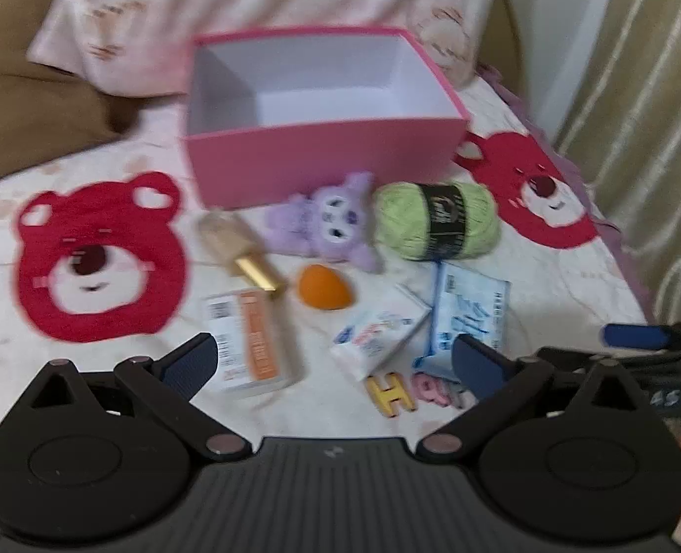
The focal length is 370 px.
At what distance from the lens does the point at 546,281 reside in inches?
14.92

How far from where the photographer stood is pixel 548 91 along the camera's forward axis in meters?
0.861

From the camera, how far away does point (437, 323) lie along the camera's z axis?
325mm

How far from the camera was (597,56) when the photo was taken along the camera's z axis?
1.739 ft

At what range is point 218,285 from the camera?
13.54 inches

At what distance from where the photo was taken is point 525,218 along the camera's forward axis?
1.370ft

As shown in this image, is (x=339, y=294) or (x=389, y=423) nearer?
(x=389, y=423)

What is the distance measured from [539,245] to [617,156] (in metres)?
0.488

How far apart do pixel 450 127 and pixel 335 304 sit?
208 mm

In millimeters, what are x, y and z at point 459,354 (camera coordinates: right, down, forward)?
(45, 30, 133)

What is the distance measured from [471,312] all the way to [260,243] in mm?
221

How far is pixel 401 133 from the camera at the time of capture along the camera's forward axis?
33.2 centimetres

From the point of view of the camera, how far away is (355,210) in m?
0.361

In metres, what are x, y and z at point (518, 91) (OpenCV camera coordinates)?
(0.454, -0.458, 0.767)

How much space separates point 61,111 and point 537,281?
2.047 feet

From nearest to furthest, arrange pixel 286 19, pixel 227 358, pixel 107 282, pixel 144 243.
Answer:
pixel 227 358 → pixel 107 282 → pixel 144 243 → pixel 286 19

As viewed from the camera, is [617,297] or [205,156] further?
[617,297]

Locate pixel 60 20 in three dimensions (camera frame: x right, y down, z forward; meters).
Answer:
(-0.353, -0.314, 0.273)

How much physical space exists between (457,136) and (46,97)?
51.6 cm

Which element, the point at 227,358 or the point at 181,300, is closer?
the point at 227,358

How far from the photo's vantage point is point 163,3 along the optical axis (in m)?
0.313

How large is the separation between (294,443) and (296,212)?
0.308 meters

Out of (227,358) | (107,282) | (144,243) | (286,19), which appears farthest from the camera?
(286,19)
